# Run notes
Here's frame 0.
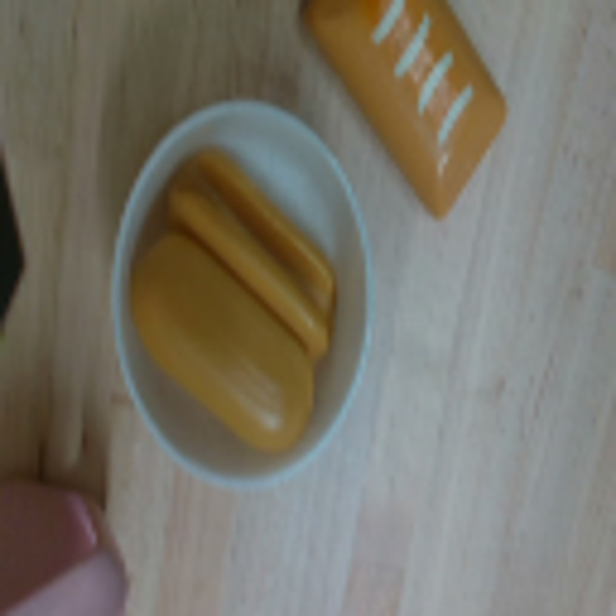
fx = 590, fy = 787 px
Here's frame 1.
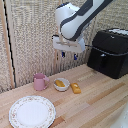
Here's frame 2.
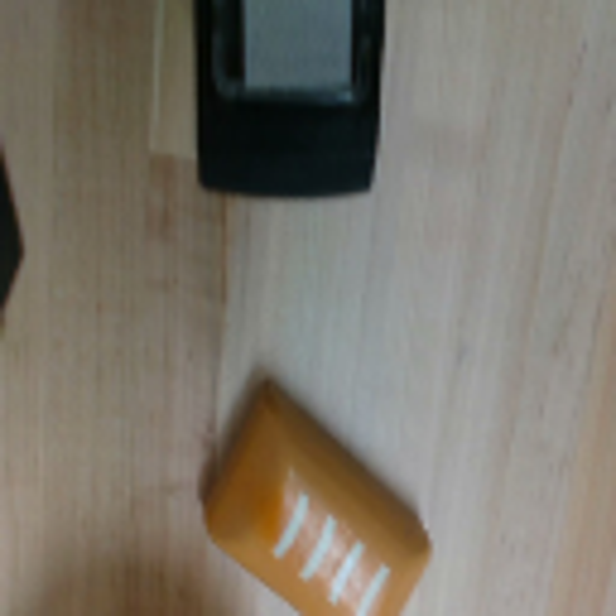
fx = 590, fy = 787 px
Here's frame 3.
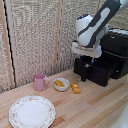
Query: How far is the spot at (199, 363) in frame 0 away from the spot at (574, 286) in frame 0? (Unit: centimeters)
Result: 19.3
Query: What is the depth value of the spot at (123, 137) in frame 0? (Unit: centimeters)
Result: 27.5
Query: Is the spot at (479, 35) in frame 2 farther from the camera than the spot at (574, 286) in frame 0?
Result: no
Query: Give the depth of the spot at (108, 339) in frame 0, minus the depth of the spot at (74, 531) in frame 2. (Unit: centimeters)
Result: 3.9
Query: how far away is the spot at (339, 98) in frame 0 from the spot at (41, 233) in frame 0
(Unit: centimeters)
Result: 14.7
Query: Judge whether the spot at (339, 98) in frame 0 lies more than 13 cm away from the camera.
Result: yes
